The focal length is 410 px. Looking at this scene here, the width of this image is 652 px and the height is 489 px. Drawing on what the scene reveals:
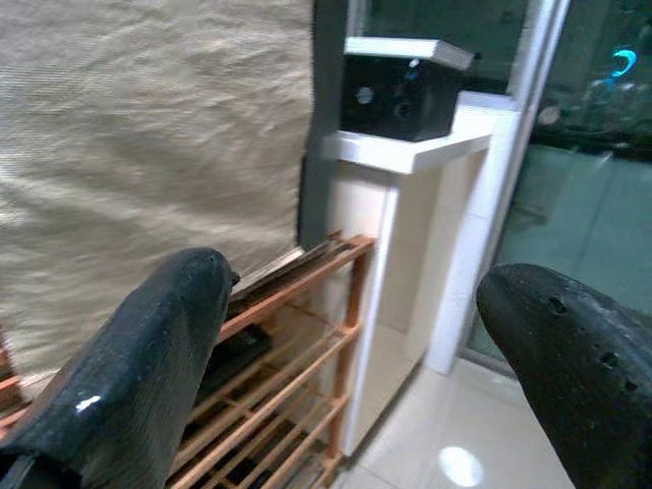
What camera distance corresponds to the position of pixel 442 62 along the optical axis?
0.68m

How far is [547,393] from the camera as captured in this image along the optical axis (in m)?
0.08

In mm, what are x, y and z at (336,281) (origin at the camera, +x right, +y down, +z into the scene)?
(22, 73, 745)

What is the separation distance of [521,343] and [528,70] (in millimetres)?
1000

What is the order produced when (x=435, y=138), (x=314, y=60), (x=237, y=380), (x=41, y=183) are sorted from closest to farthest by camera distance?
1. (x=41, y=183)
2. (x=314, y=60)
3. (x=237, y=380)
4. (x=435, y=138)

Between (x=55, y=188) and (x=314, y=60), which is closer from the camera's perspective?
(x=55, y=188)

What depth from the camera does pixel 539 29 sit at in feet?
2.87

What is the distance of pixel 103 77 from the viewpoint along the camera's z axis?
276mm

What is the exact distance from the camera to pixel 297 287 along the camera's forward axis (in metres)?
0.55

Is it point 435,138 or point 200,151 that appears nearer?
point 200,151

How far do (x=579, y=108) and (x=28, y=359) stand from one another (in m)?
1.13

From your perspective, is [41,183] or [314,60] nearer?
[41,183]

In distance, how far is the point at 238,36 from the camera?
35.5 centimetres

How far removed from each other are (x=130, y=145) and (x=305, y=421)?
61.9cm

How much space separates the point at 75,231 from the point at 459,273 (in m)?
0.98

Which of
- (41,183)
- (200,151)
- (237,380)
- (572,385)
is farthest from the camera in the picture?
(237,380)

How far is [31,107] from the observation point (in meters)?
0.25

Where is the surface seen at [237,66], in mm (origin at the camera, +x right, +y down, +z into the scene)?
(-77, -156, 362)

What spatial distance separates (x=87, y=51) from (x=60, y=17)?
21 mm

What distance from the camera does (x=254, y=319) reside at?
47.6cm

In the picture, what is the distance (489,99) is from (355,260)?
0.55 meters

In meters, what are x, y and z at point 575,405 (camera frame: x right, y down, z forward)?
(0.043, 0.028, 0.070)

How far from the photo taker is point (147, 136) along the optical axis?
31.3cm
